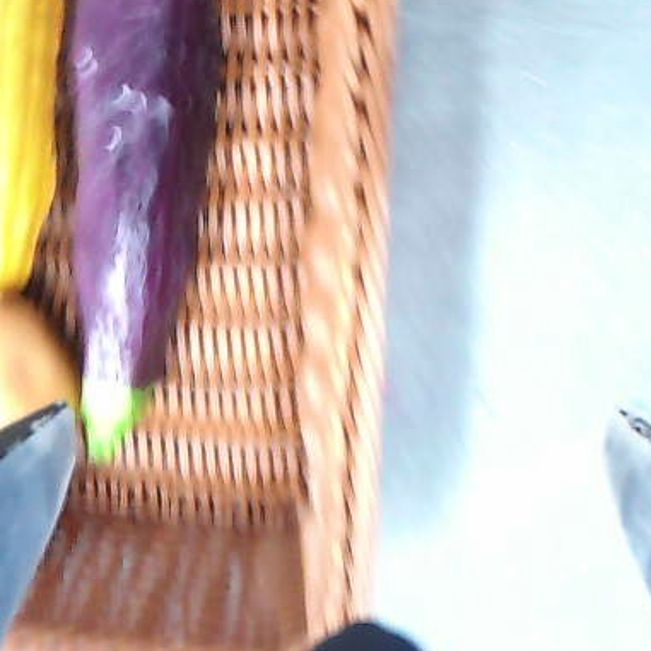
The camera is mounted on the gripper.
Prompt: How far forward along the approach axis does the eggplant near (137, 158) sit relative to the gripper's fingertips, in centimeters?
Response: 10.0

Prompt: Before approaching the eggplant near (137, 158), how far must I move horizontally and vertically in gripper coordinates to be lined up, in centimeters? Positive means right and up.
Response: -6.1, 2.5

